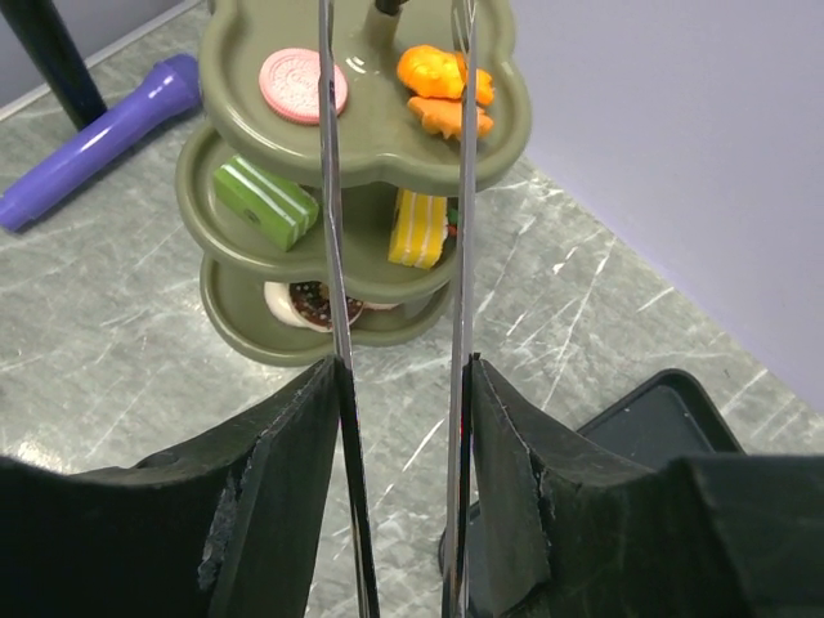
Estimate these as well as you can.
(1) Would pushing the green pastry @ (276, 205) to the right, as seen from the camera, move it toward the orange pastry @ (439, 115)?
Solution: yes
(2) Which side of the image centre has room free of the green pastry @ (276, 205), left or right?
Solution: right
